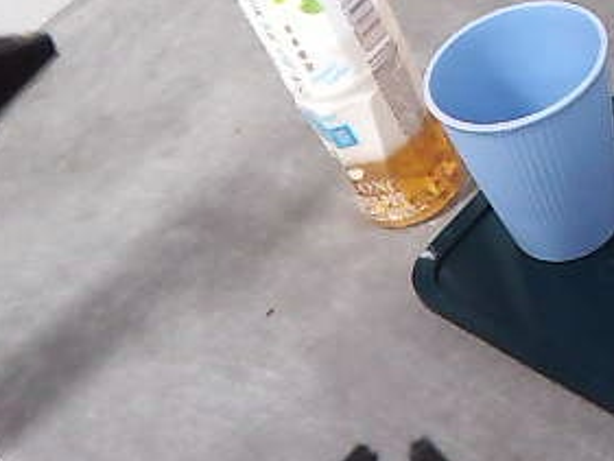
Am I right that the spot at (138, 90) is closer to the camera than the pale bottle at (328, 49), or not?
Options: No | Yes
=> No
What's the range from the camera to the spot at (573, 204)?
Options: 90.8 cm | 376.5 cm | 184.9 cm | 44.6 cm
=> 44.6 cm
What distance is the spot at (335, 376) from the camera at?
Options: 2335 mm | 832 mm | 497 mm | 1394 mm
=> 497 mm
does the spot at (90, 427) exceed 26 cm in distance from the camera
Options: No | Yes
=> Yes
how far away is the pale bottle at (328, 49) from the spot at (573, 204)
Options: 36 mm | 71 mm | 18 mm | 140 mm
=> 140 mm
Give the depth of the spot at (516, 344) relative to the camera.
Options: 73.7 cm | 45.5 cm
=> 45.5 cm
